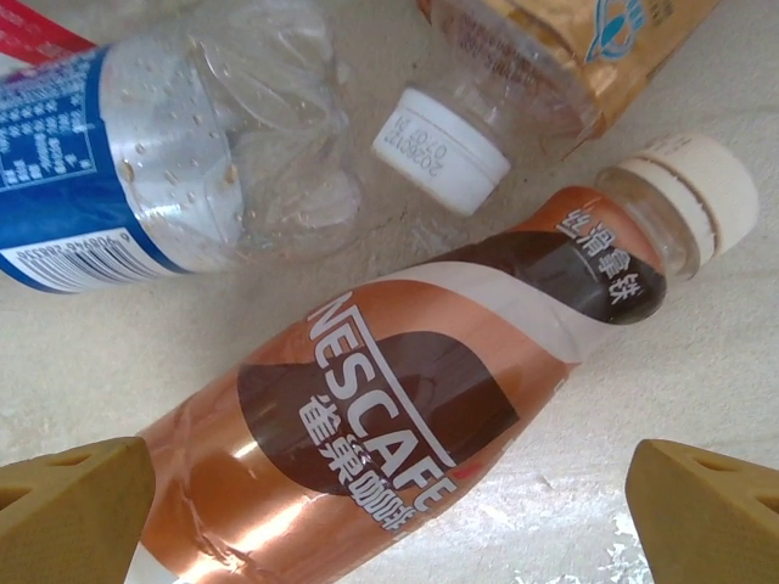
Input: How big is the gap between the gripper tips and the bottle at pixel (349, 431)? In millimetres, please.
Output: approximately 10 millimetres
